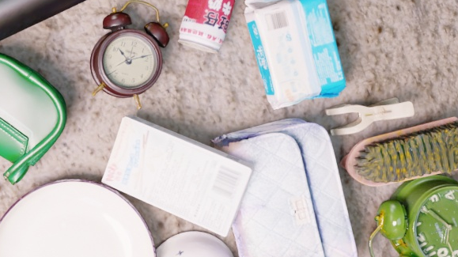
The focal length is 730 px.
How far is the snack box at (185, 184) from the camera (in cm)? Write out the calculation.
Edges: (112, 146), (240, 204)
Actual size: about 15.9 cm
Size in pixels = sqrt((240 - 112)^2 + (204 - 146)^2) = 141 px
Depth = focal length * actual size / size in pixels = 730 * 15.9 / 141 = 82.3 cm
